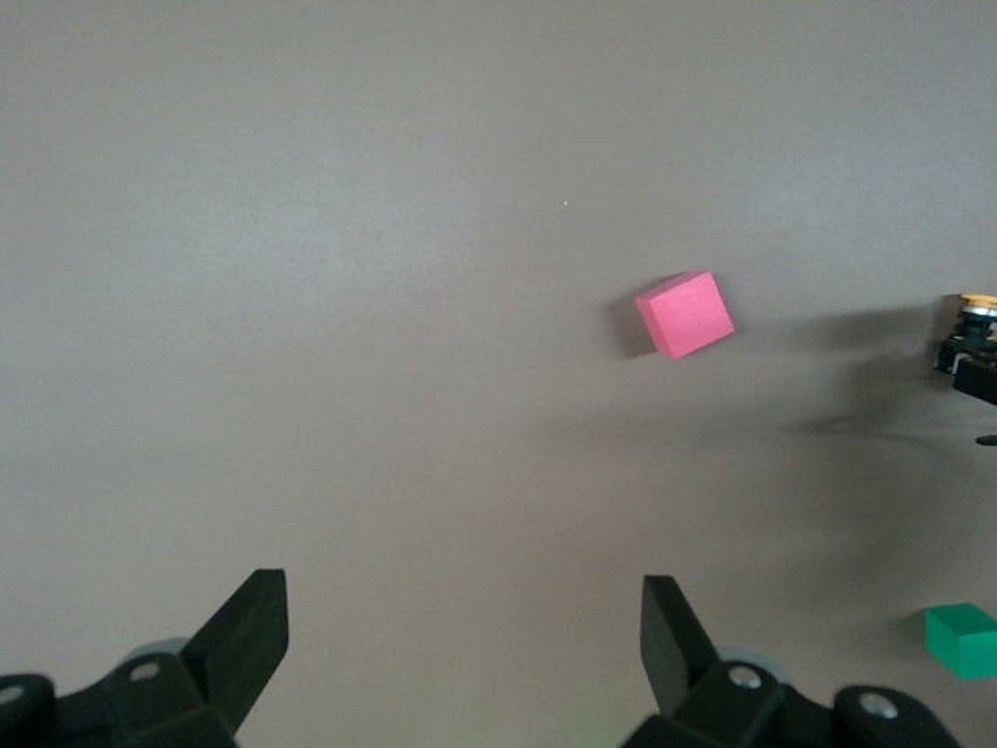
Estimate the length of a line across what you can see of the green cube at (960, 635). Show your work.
Physical span ~ 7.4 cm
Edges: (960, 603), (960, 677)
Span in pixels = 677 - 603 = 74 px
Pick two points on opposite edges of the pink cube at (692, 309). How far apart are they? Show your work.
Physical span ~ 6.7 cm
Edges: (650, 330), (720, 297)
Span in pixels = sqrt((720 - 650)**2 + (330 - 297)**2) = 77 px
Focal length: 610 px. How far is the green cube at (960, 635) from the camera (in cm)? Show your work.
Distance from the camera = focal length * physical span / span in pixels = 610 * 7.4 / 74 = 61.0 cm
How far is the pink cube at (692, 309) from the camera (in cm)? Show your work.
Distance from the camera = focal length * physical span / span in pixels = 610 * 6.7 / 77 = 53.1 cm
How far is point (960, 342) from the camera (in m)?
0.57
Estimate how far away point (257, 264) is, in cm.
59.0
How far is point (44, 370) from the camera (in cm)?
61.1
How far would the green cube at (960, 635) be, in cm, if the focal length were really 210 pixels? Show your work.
Distance from the camera = focal length * physical span / span in pixels = 210 * 7.4 / 74 = 21.0 cm
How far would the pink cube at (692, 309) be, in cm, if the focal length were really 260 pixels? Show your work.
Distance from the camera = focal length * physical span / span in pixels = 260 * 6.7 / 77 = 22.6 cm
